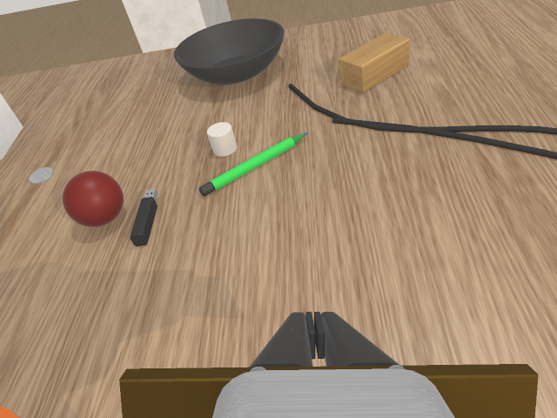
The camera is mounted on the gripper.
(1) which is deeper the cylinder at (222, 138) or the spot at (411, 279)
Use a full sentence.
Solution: Checking the cylinder at (222, 138) against the spot at (411, 279), the farther from the camera turns out to be the cylinder at (222, 138).
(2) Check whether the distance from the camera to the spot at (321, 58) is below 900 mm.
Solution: Yes.
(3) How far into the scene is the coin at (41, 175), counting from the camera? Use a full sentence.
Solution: The scene depth at the coin at (41, 175) is 400 mm.
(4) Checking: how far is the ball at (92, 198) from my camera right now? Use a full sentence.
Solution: Relative to the camera, the ball at (92, 198) sits at a depth of 307 mm.
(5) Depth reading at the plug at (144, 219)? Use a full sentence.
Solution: From the viewpoint of this photo, the plug at (144, 219) is 315 mm away.
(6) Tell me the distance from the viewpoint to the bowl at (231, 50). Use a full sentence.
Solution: From the lens, the bowl at (231, 50) is about 515 mm away.
